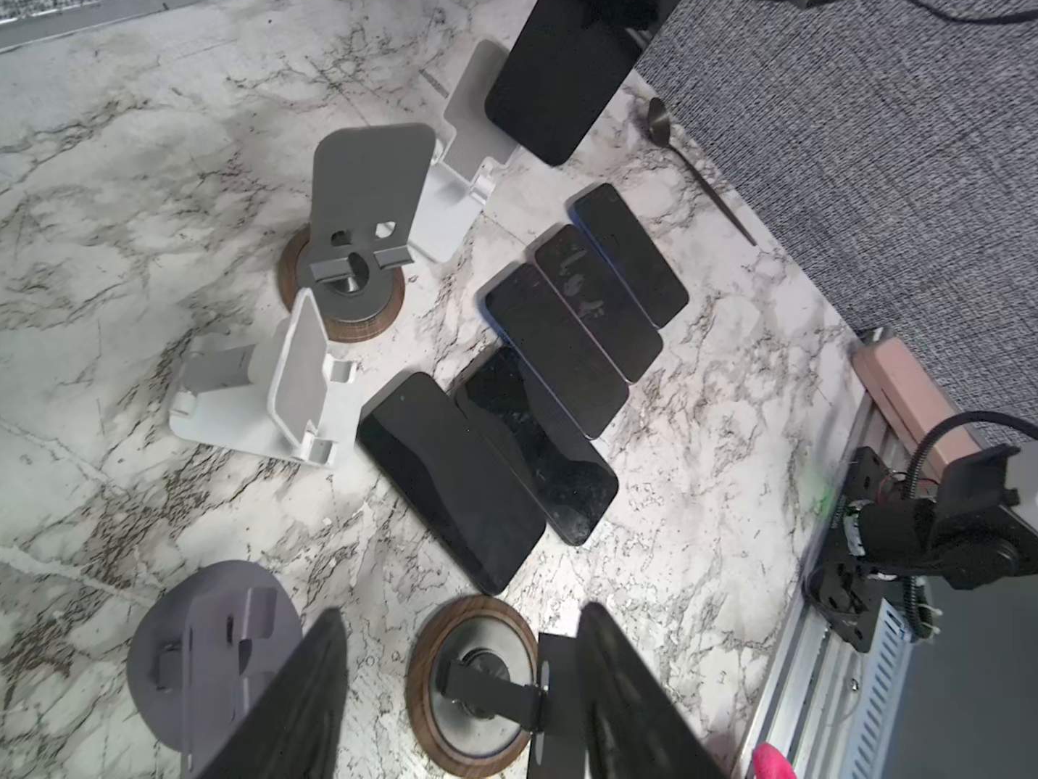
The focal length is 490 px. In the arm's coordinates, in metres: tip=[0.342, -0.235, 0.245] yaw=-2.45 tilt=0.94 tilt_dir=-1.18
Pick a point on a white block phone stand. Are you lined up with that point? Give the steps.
White block phone stand: pixel (268, 400)
Spot straight below the gripper: (306, 605)
Offset right in the image ~ -0.040 m
Offset up in the image ~ 0.082 m
Image right, in the arm's axes = (cos(yaw), sin(yaw)) = (cos(-2.45), sin(-2.45)) = (-0.770, -0.638)
Image up, in the arm's axes = (-sin(yaw), cos(yaw)) = (0.638, -0.770)
Move = offset right * image right + offset up * image up = -0.040 * (-0.770, -0.638) + 0.082 * (0.638, -0.770) = (0.083, -0.038) m
Target = tip + move = (0.342, -0.235) + (0.083, -0.038) = (0.425, -0.273) m
Distance to move = sqrt(0.083**2 + (-0.038)**2) = 0.091 m
Lined up (within 0.02 m)? 0.091 >= 0.02, so no
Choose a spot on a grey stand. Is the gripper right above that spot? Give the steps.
Grey stand: pixel (215, 638)
Spot straight below the gripper: (306, 605)
Offset right in the image ~ -0.046 m
Offset up in the image ~ -0.009 m
Image right, in the arm's axes = (cos(yaw), sin(yaw)) = (cos(-2.45), sin(-2.45)) = (-0.770, -0.638)
Image up, in the arm's axes = (-sin(yaw), cos(yaw)) = (0.638, -0.770)
Move = offset right * image right + offset up * image up = -0.046 * (-0.770, -0.638) + (-0.009) * (0.638, -0.770) = (0.030, 0.036) m
Target = tip + move = (0.342, -0.235) + (0.030, 0.036) = (0.372, -0.199) m
Distance to move = sqrt(0.030**2 + 0.036**2) = 0.047 m
Lined up (within 0.02 m)? 0.047 >= 0.02, so no
